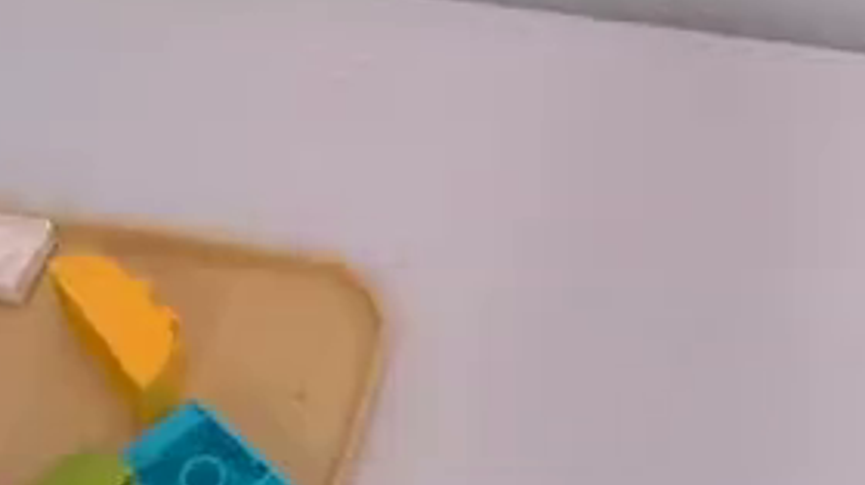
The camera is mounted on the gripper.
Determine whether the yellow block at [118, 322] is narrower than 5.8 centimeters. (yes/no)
Yes
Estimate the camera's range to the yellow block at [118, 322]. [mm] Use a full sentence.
The distance from the camera to the yellow block at [118, 322] is 386 millimeters.
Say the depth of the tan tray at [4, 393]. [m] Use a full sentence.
Relative to the camera, the tan tray at [4, 393] sits at a depth of 0.401 meters.
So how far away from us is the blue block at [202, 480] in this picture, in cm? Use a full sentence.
The estimated depth of the blue block at [202, 480] from the camera is 36.5 centimeters.
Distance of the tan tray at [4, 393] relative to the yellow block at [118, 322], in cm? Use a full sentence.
In the real scene, the yellow block at [118, 322] and the tan tray at [4, 393] are separated by 5.3 centimeters, point to point.
